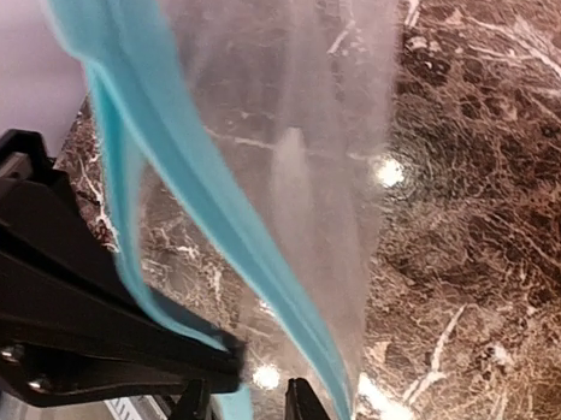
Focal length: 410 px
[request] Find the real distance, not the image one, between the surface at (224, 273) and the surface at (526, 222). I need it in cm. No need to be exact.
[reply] 24 centimeters
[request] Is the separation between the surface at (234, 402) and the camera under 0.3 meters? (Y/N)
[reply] Y
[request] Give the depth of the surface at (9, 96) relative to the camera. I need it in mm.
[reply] 539 millimeters
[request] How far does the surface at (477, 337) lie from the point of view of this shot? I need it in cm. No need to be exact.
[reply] 22 centimeters
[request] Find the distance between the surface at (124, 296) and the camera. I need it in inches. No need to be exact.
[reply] 4 inches
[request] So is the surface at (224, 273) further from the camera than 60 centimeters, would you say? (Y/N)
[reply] N
